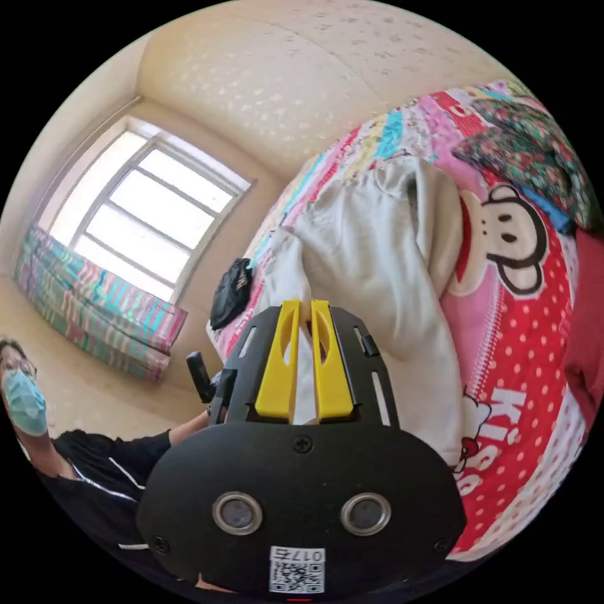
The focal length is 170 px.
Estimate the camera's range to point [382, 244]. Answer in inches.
I'd say 10.6 inches.

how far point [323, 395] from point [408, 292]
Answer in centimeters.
Roughly 19.2 centimeters in a straight line.

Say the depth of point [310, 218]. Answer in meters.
0.564 meters.

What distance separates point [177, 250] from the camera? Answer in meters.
It's about 1.466 meters away.

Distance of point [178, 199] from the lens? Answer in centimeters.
That's 138.4 centimeters.

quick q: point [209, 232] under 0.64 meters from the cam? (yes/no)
No

